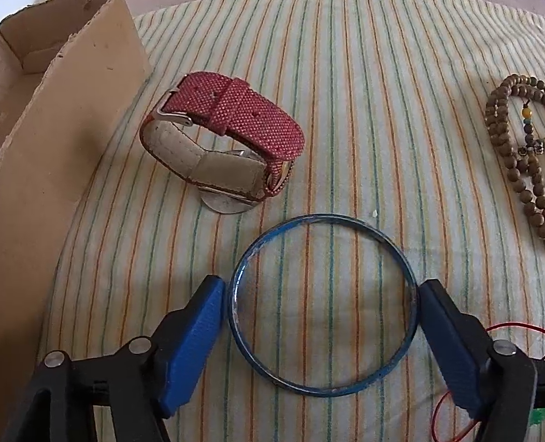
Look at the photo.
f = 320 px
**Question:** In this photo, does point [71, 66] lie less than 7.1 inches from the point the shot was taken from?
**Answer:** Yes.

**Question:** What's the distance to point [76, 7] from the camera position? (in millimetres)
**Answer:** 137 millimetres.

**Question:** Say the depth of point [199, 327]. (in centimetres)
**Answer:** 9.2 centimetres.

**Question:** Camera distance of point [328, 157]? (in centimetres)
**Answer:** 13.9 centimetres.

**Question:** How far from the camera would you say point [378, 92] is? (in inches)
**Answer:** 6.0 inches.

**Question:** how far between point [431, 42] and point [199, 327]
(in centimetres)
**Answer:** 20.8 centimetres.

